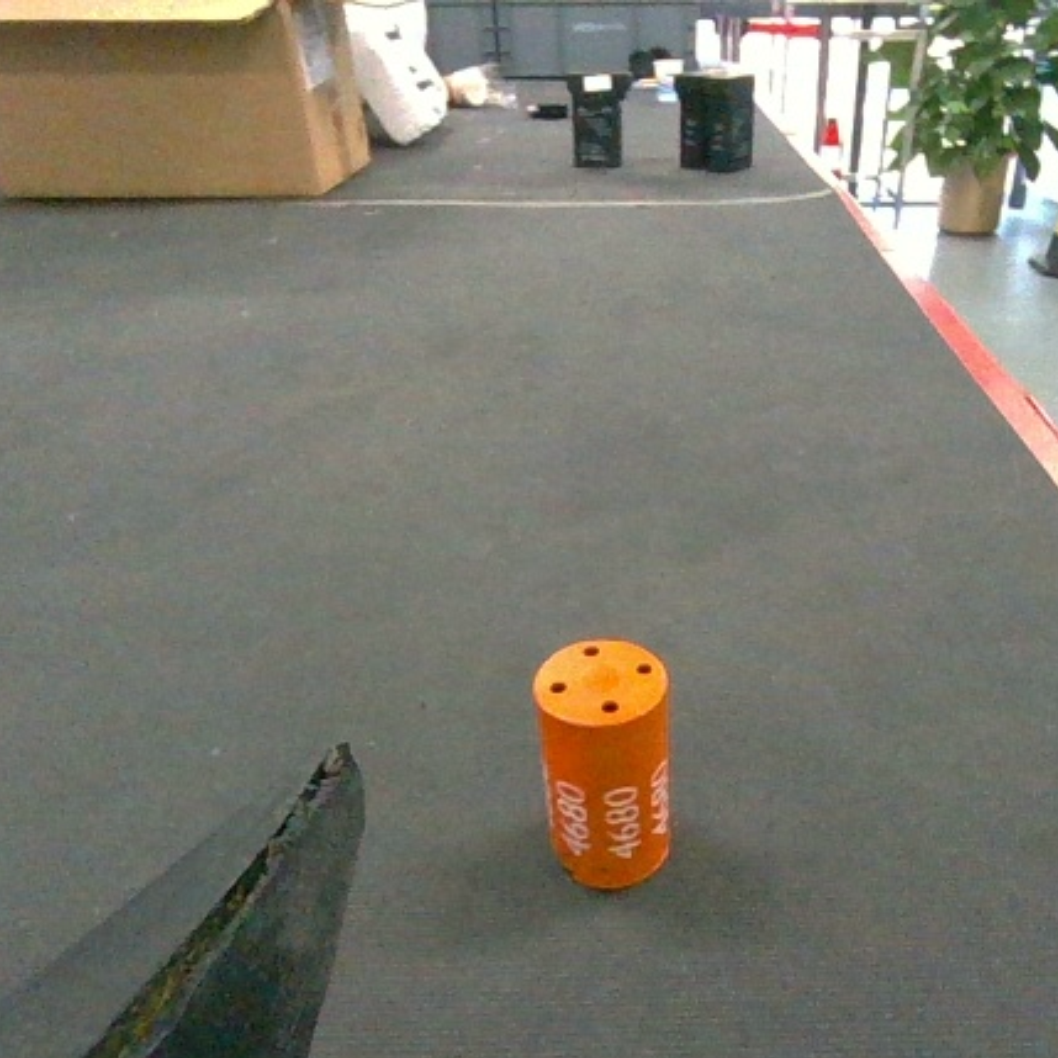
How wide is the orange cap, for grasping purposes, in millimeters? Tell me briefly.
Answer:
About 42 mm.
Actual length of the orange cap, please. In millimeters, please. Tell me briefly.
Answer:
About 88 mm, I think.
